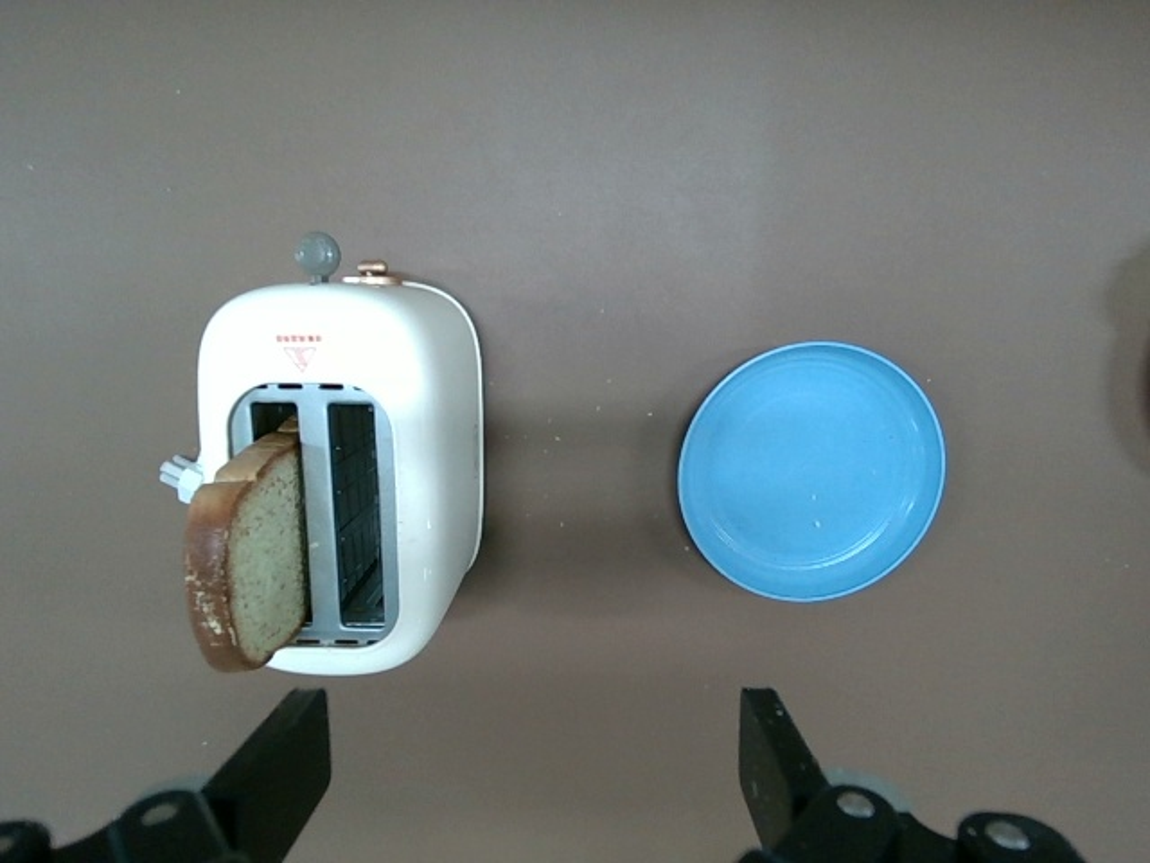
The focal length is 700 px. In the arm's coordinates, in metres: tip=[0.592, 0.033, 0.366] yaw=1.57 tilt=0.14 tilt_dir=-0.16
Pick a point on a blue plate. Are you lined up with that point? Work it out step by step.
Blue plate: pixel (813, 462)
Where the gripper would land: (578, 409)
Offset right in the image ≈ 0.179 m
Offset up in the image ≈ -0.042 m
Image right, in the arm's axes = (cos(yaw), sin(yaw)) = (cos(1.57), sin(1.57)) = (0.001, 1.000)
Image up, in the arm's axes = (-sin(yaw), cos(yaw)) = (-1.000, 0.001)
Move = offset right * image right + offset up * image up = 0.179 * (0.001, 1.000) + (-0.042) * (-1.000, 0.001) = (0.042, 0.179) m
New position = tip + move = (0.592, 0.033) + (0.042, 0.179) = (0.634, 0.212) m
Length of the move = sqrt(0.042^2 + 0.179^2) = 0.184 m
Lined up (within 0.02 m)? 0.184 >= 0.02, so no
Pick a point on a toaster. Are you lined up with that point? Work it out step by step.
Toaster: pixel (365, 355)
Where the gripper would land: (578, 409)
Offset right in the image ≈ -0.105 m
Offset up in the image ≈ 0.061 m
Image right, in the arm's axes = (cos(yaw), sin(yaw)) = (cos(1.57), sin(1.57)) = (0.001, 1.000)
Image up, in the arm's axes = (-sin(yaw), cos(yaw)) = (-1.000, 0.001)
Move = offset right * image right + offset up * image up = -0.105 * (0.001, 1.000) + 0.061 * (-1.000, 0.001) = (-0.061, -0.105) m
New position = tip + move = (0.592, 0.033) + (-0.061, -0.105) = (0.531, -0.072) m
Length of the move = sqrt((-0.061)^2 + (-0.105)^2) = 0.121 m
Lined up (within 0.02 m)? 0.121 >= 0.02, so no
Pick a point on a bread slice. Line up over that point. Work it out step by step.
Bread slice: pixel (245, 538)
Where the gripper would land: (578, 409)
Offset right in the image ≈ -0.151 m
Offset up in the image ≈ -0.018 m
Image right, in the arm's axes = (cos(yaw), sin(yaw)) = (cos(1.57), sin(1.57)) = (0.001, 1.000)
Image up, in the arm's axes = (-sin(yaw), cos(yaw)) = (-1.000, 0.001)
Move = offset right * image right + offset up * image up = -0.151 * (0.001, 1.000) + (-0.018) * (-1.000, 0.001) = (0.018, -0.151) m
New position = tip + move = (0.592, 0.033) + (0.018, -0.151) = (0.610, -0.118) m
Length of the move = sqrt(0.018^2 + (-0.151)^2) = 0.152 m
Already lined up (within 0.02 m)? 0.152 >= 0.02, so no
